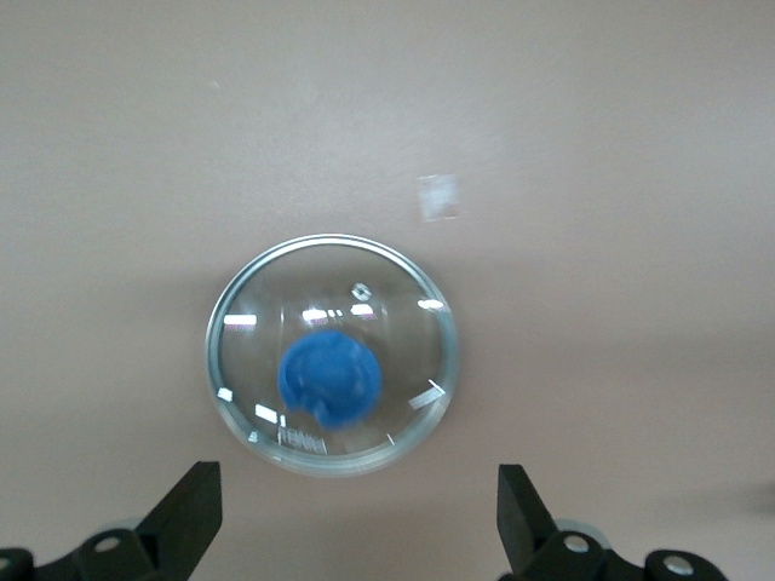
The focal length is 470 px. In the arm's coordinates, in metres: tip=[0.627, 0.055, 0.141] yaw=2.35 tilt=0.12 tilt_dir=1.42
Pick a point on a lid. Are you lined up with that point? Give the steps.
Lid: at (332, 339)
Going straight down, the gripper lands at: (359, 364)
Error right in the image ≈ -0.015 m
Error up in the image ≈ 0.016 m
Image right, in the arm's axes = (cos(yaw), sin(yaw)) = (cos(2.35), sin(2.35)) = (-0.703, 0.711)
Image up, in the arm's axes = (-sin(yaw), cos(yaw)) = (-0.711, -0.703)
Move = error right · image right + error up · image up = -0.015 · (-0.703, 0.711) + 0.016 · (-0.711, -0.703) = (-0.001, -0.022) m
New position = tip + move = (0.627, 0.055) + (-0.001, -0.022) = (0.626, 0.033) m
Length of the move = √((-0.001)² + (-0.022)²) = 0.022 m
Lined up (within 0.02 m)? 0.022 ≥ 0.02, so no
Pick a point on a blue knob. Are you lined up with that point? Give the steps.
Blue knob: at (329, 375)
Going straight down, the gripper lands at: (359, 364)
Error right in the image ≈ -0.017 m
Error up in the image ≈ -0.006 m
Image right, in the arm's axes = (cos(yaw), sin(yaw)) = (cos(2.35), sin(2.35)) = (-0.703, 0.711)
Image up, in the arm's axes = (-sin(yaw), cos(yaw)) = (-0.711, -0.703)
Move = error right · image right + error up · image up = -0.017 · (-0.703, 0.711) + (-0.006) · (-0.711, -0.703) = (0.016, -0.008) m
New position = tip + move = (0.627, 0.055) + (0.016, -0.008) = (0.643, 0.047) m
Length of the move = √(0.016² + (-0.008)²) = 0.018 m
Lined up (within 0.02 m)? 0.018 < 0.02, so yes
